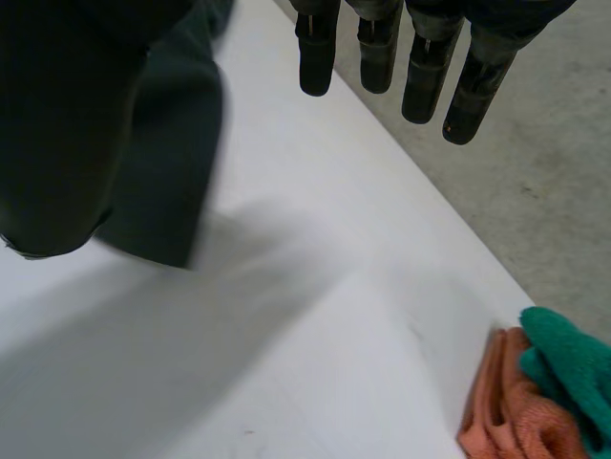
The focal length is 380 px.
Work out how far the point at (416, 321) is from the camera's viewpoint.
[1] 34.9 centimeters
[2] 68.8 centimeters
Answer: [1]
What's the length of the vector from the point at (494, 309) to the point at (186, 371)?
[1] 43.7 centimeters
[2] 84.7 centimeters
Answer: [1]
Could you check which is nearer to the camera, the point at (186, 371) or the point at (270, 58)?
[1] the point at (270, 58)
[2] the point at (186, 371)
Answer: [2]
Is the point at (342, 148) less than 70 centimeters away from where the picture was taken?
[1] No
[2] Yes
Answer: [2]
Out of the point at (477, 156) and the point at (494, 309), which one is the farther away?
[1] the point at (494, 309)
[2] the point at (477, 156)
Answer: [2]
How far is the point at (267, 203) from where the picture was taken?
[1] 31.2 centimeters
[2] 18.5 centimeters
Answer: [1]
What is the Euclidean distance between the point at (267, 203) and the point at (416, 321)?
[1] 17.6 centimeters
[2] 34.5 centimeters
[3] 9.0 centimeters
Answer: [1]
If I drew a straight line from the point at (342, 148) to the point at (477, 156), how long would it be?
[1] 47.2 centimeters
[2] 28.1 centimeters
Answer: [2]
